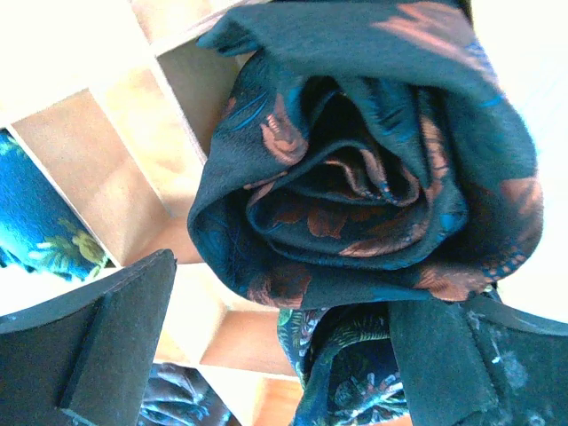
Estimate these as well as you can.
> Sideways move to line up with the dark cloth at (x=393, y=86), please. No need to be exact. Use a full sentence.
Taken left-right from the claw, the dark cloth at (x=393, y=86) is located 3 cm right.
